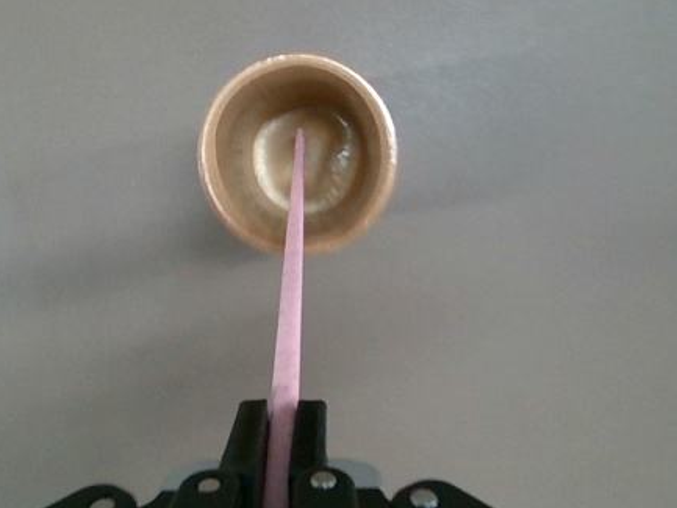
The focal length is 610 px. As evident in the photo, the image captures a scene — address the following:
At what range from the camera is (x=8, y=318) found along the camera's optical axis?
0.379 meters

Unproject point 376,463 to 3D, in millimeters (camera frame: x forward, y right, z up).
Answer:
(402, 24, -135)

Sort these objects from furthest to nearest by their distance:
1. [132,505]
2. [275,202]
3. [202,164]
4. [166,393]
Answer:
[166,393] > [275,202] > [202,164] > [132,505]

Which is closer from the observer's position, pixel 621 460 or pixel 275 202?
pixel 275 202

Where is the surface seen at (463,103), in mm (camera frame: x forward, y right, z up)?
(366, 76, 92)

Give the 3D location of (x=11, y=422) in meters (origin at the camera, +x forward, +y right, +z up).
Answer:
(0.391, -0.211, -0.109)

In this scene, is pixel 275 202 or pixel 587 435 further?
pixel 587 435

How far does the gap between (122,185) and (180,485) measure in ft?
0.923

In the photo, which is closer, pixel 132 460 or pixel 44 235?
pixel 44 235

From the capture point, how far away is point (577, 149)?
1.222 feet

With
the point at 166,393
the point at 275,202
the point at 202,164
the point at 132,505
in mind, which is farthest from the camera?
the point at 166,393

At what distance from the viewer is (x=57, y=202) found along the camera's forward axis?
368 mm

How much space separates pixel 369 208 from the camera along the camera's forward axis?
25.2 cm

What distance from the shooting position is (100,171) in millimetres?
366

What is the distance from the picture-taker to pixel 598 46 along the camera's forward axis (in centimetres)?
36.2

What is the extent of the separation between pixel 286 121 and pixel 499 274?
0.163m

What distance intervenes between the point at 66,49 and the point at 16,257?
133 millimetres

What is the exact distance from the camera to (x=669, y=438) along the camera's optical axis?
40.5 cm

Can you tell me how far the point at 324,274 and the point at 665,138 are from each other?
0.744 ft

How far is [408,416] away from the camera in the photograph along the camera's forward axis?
39.8 cm

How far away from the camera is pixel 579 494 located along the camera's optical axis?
1.344ft

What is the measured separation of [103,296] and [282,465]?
27.0cm

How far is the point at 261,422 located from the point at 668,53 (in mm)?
348
